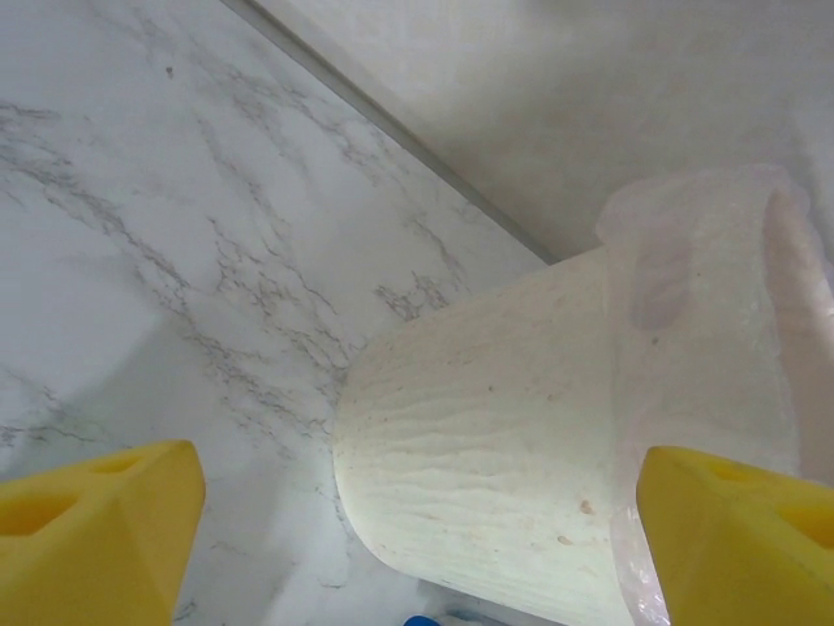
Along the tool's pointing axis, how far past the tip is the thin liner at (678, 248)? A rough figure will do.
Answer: 144 millimeters
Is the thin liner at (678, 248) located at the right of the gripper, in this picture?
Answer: Yes
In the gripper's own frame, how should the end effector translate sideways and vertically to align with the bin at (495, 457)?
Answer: Right 39 millimeters, then down 126 millimeters
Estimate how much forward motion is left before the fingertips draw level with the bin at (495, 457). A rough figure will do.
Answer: 127 millimeters
